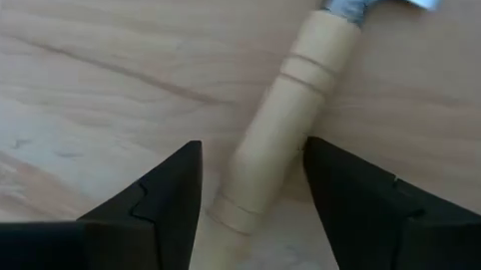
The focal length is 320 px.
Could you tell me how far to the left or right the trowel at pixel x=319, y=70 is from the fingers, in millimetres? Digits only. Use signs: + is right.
20

